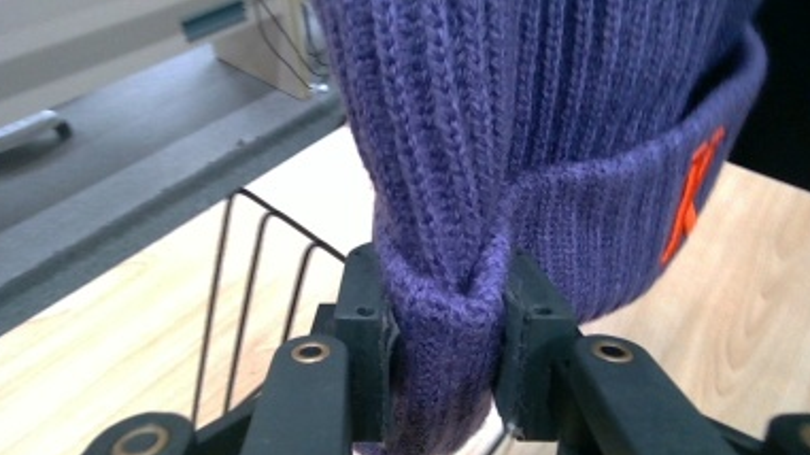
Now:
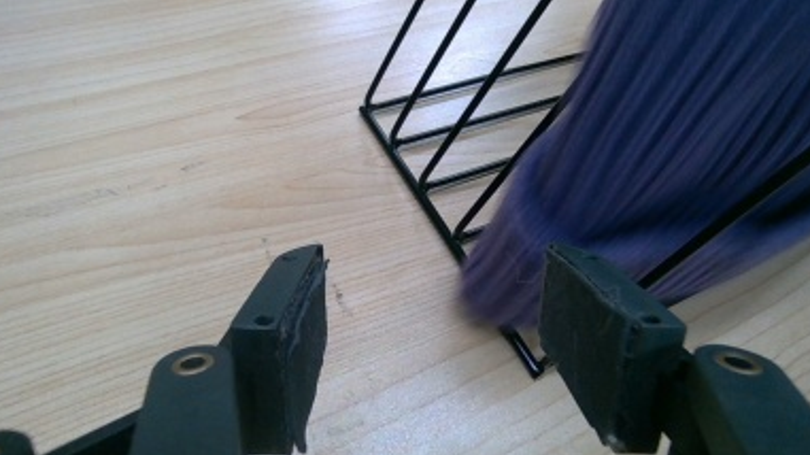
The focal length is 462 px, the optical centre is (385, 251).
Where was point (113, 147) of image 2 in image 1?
out of view
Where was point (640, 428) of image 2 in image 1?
on the gripper
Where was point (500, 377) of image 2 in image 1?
out of view
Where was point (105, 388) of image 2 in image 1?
out of view
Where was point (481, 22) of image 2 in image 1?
[266, 305]
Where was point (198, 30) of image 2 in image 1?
[39, 413]
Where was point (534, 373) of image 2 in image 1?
out of view
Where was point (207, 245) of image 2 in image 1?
out of view
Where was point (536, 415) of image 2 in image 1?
out of view
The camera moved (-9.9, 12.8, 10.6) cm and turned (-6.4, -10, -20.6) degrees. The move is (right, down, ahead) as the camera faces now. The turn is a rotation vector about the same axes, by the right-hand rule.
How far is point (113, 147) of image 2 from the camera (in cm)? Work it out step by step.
Match in image 1: out of view, so can't triangulate
Estimated depth ≈ 21.9 cm
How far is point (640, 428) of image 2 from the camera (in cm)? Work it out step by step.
Match in image 1: it moves with the camera, so can't triangulate
Estimated depth ≈ 7.2 cm
